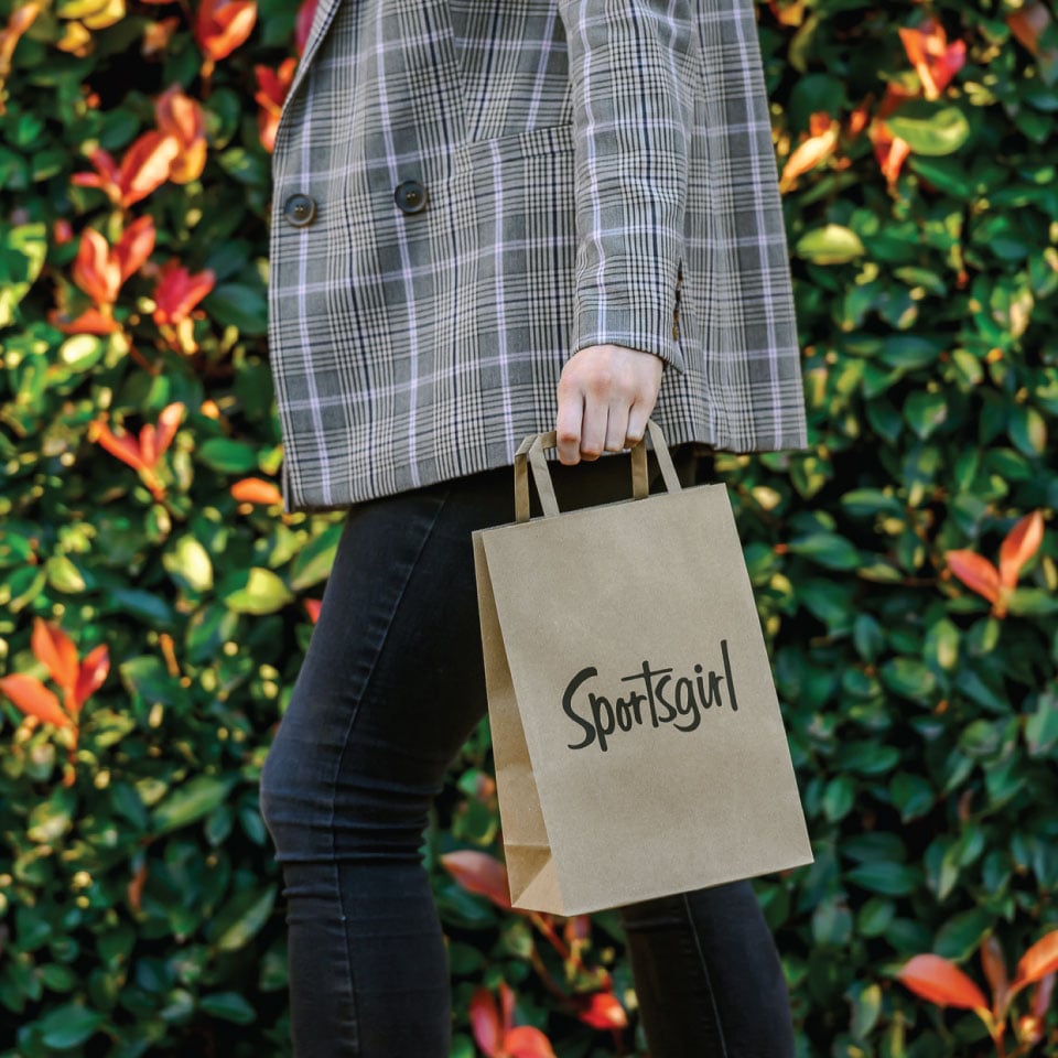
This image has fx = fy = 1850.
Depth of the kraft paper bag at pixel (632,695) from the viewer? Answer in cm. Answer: It's about 116.1 cm away.
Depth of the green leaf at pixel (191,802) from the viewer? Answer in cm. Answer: It's about 174.3 cm away.
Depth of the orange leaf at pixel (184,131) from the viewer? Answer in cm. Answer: It's about 175.2 cm away.
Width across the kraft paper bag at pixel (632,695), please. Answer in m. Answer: Approximately 0.180 m.
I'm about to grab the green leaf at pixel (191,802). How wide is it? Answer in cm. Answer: It measures about 3.6 cm.
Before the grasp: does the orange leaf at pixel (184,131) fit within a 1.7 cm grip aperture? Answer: nope
